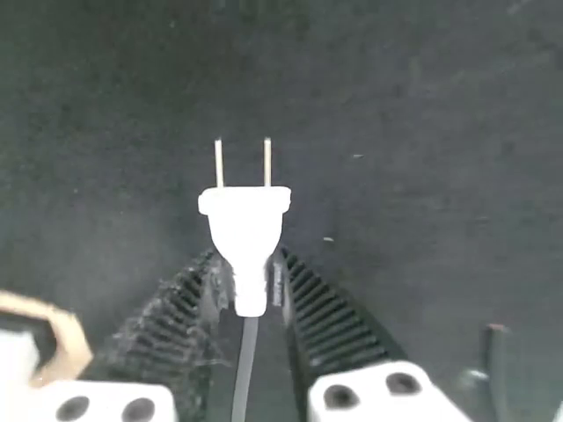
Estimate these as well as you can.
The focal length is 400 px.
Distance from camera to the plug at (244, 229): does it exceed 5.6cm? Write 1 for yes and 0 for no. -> 1
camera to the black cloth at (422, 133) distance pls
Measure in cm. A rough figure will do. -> The camera is 15cm from the black cloth at (422, 133).
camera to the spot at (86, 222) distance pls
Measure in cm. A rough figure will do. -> I'd say 13cm.
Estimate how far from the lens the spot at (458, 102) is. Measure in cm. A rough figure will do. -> 15cm.
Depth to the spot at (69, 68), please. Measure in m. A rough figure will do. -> 0.12m or so.
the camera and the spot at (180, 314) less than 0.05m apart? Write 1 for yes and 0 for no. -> 0
